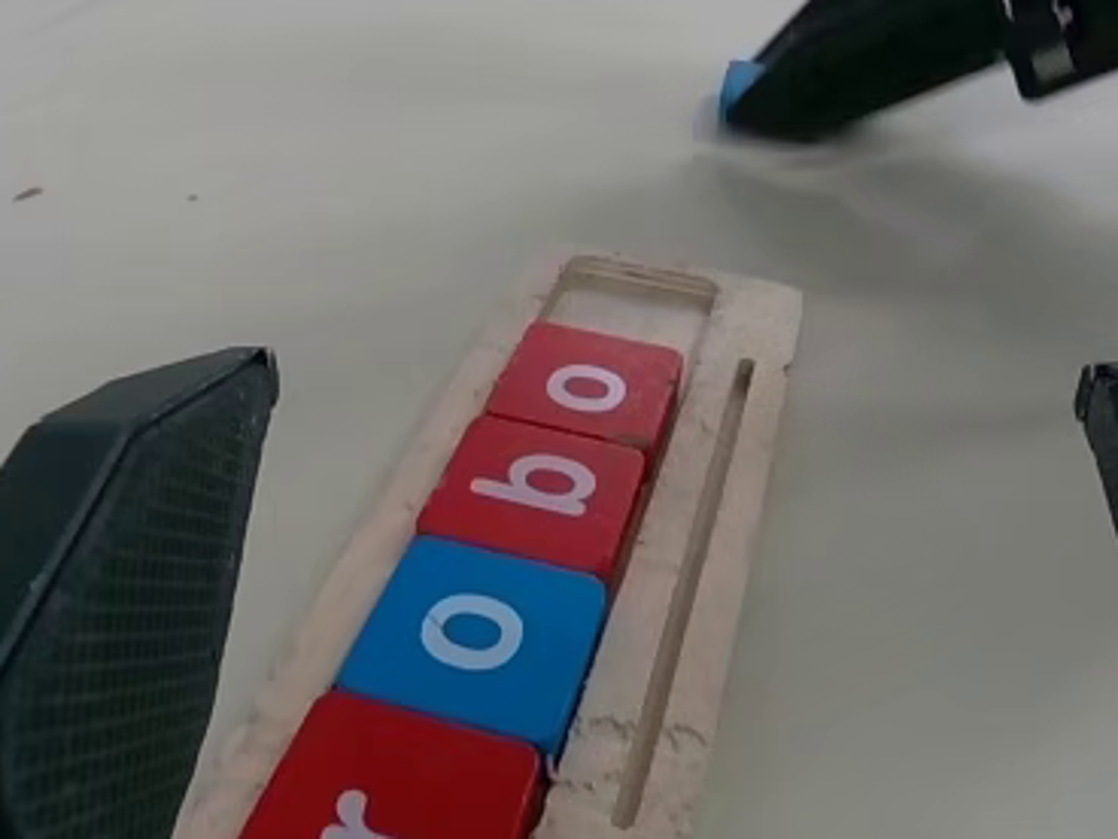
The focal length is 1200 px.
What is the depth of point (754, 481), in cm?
21.2
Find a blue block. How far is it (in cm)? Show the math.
Location: (478, 636)
Edges: (377, 604), (585, 670)
Apparent span = √((585 - 377)² + (670 - 604)²) = 218 px
Real span ≈ 3.1 cm
Depth = focal length × real span / apparent span = 1200 × 3.1 / 218 = 17.1 cm
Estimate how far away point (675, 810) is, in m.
0.150
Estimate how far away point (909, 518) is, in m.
0.216
